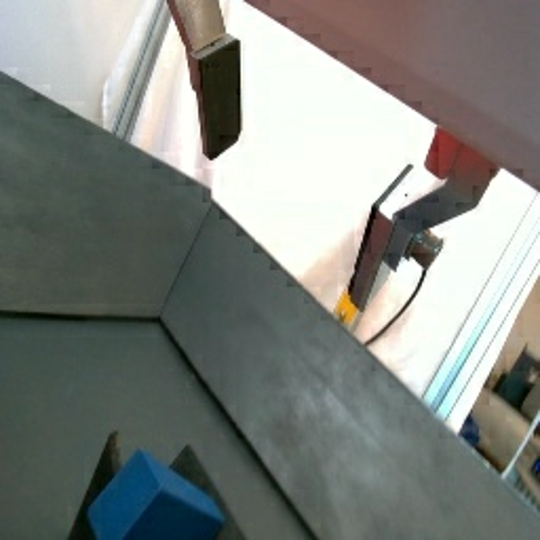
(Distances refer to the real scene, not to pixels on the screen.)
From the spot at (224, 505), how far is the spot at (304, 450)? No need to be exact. 0.16 m
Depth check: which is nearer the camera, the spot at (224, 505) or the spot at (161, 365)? the spot at (224, 505)
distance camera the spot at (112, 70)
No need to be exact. 0.95 m
